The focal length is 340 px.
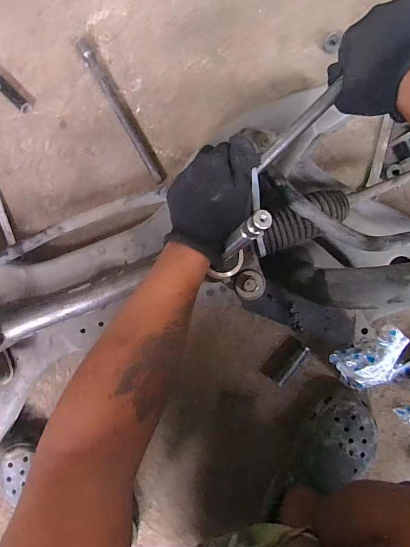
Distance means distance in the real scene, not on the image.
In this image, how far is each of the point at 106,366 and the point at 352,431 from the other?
0.422 metres

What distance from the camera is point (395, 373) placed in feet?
1.771

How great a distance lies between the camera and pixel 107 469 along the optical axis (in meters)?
0.233

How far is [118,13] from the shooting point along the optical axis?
54.7cm

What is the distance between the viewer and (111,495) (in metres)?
0.226

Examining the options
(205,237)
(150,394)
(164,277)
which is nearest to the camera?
(150,394)

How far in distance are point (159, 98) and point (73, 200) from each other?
0.217m

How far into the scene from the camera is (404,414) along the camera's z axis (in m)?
0.546

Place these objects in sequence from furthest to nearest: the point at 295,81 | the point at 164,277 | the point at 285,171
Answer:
1. the point at 295,81
2. the point at 285,171
3. the point at 164,277

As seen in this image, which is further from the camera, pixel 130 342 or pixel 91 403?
pixel 130 342

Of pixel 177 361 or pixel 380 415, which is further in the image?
pixel 380 415

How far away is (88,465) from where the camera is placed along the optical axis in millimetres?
228

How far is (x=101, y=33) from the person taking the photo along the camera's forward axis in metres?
0.545

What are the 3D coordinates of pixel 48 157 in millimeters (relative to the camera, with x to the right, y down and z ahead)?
(-258, -190, 562)

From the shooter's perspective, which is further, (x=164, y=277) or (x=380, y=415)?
(x=380, y=415)

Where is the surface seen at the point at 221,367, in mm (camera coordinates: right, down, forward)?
(26, 155, 565)

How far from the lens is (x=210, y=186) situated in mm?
351

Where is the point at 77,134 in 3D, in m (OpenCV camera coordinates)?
(-0.208, -0.225, 0.558)

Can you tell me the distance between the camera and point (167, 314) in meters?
0.305

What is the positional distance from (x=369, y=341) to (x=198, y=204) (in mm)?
327

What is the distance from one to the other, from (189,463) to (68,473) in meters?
0.396

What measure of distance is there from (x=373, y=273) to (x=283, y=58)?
0.385 meters

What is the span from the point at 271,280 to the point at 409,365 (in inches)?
10.30
